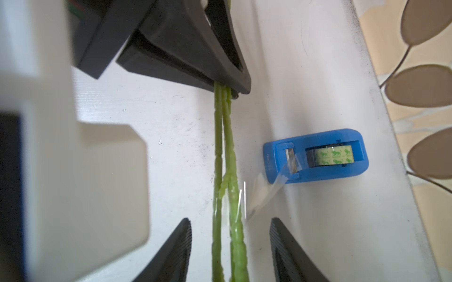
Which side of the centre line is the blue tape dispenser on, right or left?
right
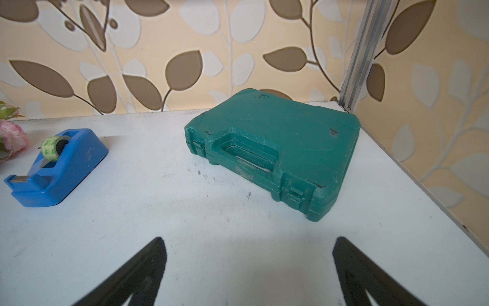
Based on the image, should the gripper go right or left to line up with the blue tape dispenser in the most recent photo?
left
